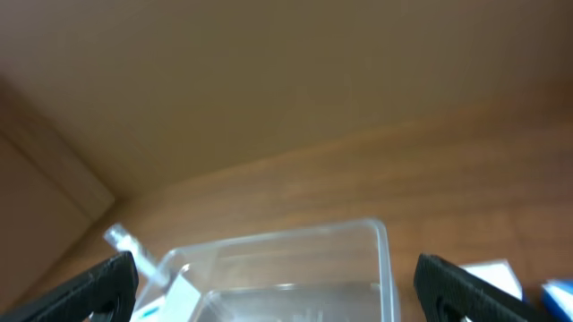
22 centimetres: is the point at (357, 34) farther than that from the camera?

yes

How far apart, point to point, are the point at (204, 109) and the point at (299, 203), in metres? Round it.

Approximately 0.35 metres.

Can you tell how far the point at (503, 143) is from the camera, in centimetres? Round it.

Its depth is about 46 centimetres.

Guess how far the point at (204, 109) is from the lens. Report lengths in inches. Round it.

About 29 inches from the camera.

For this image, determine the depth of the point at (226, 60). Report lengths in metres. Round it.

I'd estimate 0.63 metres.

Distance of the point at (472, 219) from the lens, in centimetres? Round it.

The depth is 37 centimetres.

